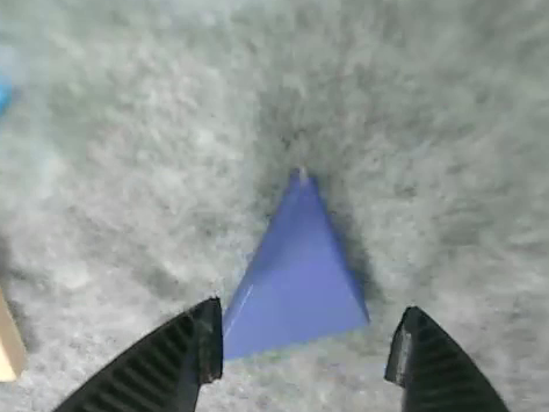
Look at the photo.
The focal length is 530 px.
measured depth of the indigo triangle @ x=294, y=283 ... 0.131 m
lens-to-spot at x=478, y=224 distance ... 0.124 m
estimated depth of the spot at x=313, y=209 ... 0.120 m
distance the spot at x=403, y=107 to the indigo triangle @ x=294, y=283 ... 0.050 m
